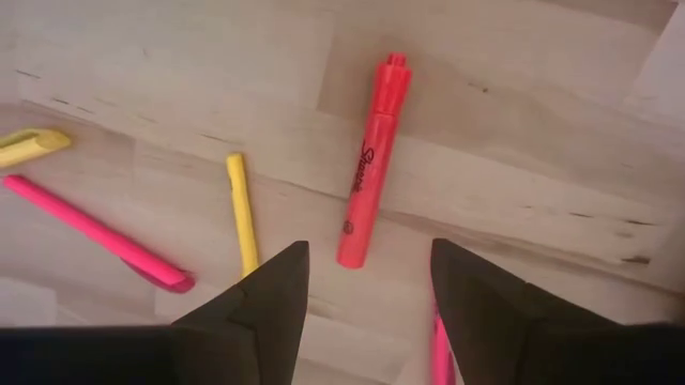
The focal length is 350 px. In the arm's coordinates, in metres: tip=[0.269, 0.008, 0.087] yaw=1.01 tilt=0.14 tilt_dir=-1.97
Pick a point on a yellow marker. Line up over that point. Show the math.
Yellow marker: at (29, 143)
Going straight down, the gripper lands at: (381, 172)
Error right in the image ~ -0.214 m
Error up in the image ~ 0.007 m
Image right, in the arm's axes = (cos(yaw), sin(yaw)) = (cos(1.01), sin(1.01)) = (0.532, 0.847)
Image up, in the arm's axes = (-sin(yaw), cos(yaw)) = (-0.847, 0.532)
Move = error right * image right + error up * image up = -0.214 * (0.532, 0.847) + 0.007 * (-0.847, 0.532) = (-0.120, -0.178) m
Goal = tip + move = (0.269, 0.008) + (-0.120, -0.178) = (0.149, -0.170) m
Distance to move = sqrt((-0.120)**2 + (-0.178)**2) = 0.215 m
Lined up before moving (within 0.02 m)? 0.215 >= 0.02, so no
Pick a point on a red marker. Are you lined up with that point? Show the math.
Red marker: at (393, 75)
Going straight down, the gripper lands at: (381, 172)
Error right in the image ~ 0.003 m
Error up in the image ~ 0.049 m
Image right, in the arm's axes = (cos(yaw), sin(yaw)) = (cos(1.01), sin(1.01)) = (0.532, 0.847)
Image up, in the arm's axes = (-sin(yaw), cos(yaw)) = (-0.847, 0.532)
Move = error right * image right + error up * image up = 0.003 * (0.532, 0.847) + 0.049 * (-0.847, 0.532) = (-0.040, 0.029) m
Goal = tip + move = (0.269, 0.008) + (-0.040, 0.029) = (0.229, 0.037) m
Distance to move = sqrt((-0.040)**2 + 0.029**2) = 0.049 m
Lined up (within 0.02 m)? 0.049 >= 0.02, so no
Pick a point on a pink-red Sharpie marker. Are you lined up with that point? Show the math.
Pink-red Sharpie marker: at (161, 273)
Going straight down, the gripper lands at: (381, 172)
Error right in the image ~ -0.145 m
Error up in the image ~ -0.079 m
Image right, in the arm's axes = (cos(yaw), sin(yaw)) = (cos(1.01), sin(1.01)) = (0.532, 0.847)
Image up, in the arm's axes = (-sin(yaw), cos(yaw)) = (-0.847, 0.532)
Move = error right * image right + error up * image up = -0.145 * (0.532, 0.847) + (-0.079) * (-0.847, 0.532) = (-0.010, -0.165) m
Goal = tip + move = (0.269, 0.008) + (-0.010, -0.165) = (0.259, -0.157) m
Distance to move = sqrt((-0.010)**2 + (-0.165)**2) = 0.165 m
Lined up (within 0.02 m)? 0.165 >= 0.02, so no
